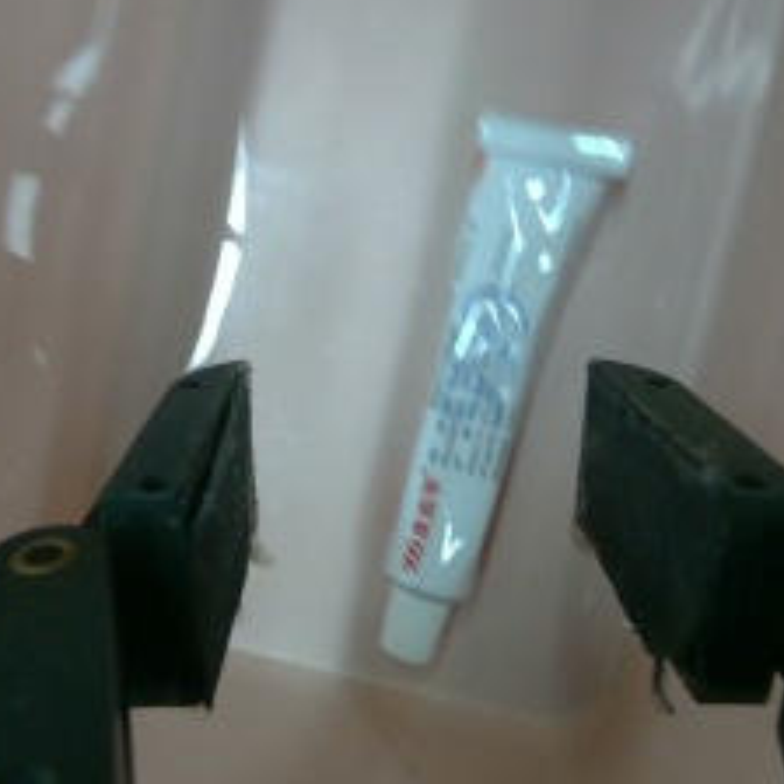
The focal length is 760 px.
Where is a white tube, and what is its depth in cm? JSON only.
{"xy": [554, 162], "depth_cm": 18.3}
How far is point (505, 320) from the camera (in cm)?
18.5
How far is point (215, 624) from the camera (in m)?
0.08
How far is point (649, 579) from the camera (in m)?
0.08
